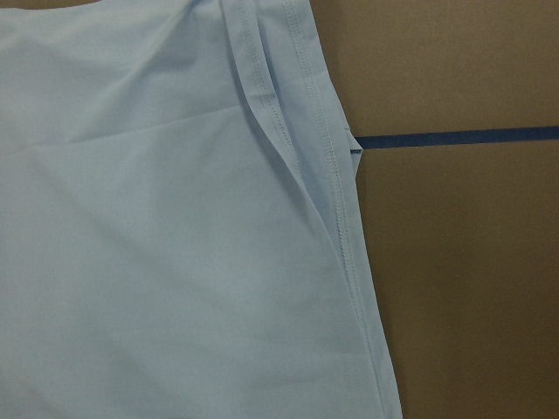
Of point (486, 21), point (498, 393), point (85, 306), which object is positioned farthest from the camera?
point (85, 306)

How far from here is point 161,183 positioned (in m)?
0.342

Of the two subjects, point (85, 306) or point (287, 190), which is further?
point (85, 306)

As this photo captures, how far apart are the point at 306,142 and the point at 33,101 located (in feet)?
0.859

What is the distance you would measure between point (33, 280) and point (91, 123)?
0.486ft

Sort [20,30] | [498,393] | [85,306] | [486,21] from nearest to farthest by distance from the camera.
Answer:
[498,393], [486,21], [85,306], [20,30]

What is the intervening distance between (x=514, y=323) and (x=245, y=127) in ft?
0.809

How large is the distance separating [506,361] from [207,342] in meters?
0.216

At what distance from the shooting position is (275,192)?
12.65 inches

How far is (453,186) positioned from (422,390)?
0.486 feet

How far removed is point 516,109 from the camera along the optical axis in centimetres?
29.5

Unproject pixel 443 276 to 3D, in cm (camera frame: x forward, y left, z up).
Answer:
(29.2, -11.7, -4.9)

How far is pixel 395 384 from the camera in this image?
288 millimetres

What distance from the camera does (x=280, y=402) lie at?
0.989ft

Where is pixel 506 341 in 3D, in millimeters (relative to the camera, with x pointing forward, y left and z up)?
(279, -156, -93)

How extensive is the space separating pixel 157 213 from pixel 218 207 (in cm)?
5.4

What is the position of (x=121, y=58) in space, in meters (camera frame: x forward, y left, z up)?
(0.365, 0.143, 0.136)

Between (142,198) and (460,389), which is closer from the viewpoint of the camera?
(460,389)

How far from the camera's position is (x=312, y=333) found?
30.3 centimetres

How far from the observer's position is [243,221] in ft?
1.062

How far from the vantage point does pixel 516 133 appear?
29.3 centimetres

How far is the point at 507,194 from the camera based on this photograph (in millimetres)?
289

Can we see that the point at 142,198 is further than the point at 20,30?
No
